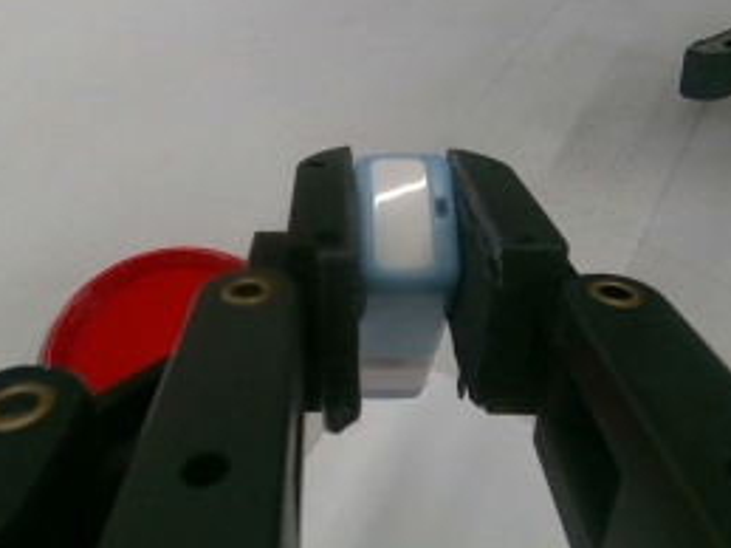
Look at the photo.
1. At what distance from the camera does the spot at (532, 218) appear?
Roughly 0.090 meters
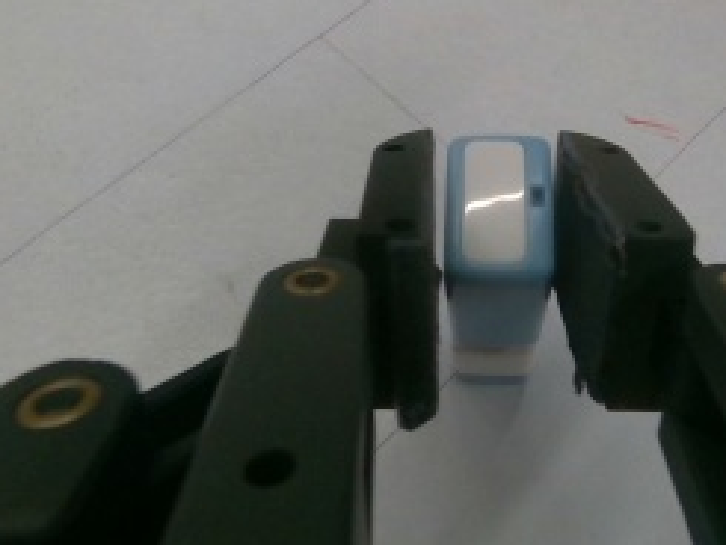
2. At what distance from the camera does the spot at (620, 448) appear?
Roughly 0.124 meters
